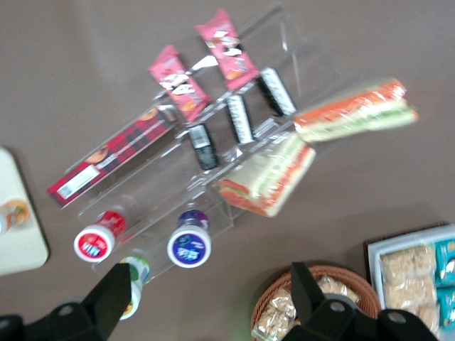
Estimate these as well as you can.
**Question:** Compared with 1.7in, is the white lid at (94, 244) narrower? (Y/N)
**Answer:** N

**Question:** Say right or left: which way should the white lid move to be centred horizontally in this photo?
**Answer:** right

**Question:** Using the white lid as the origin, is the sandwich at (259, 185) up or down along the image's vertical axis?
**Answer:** up

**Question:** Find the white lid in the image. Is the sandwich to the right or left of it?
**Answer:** right

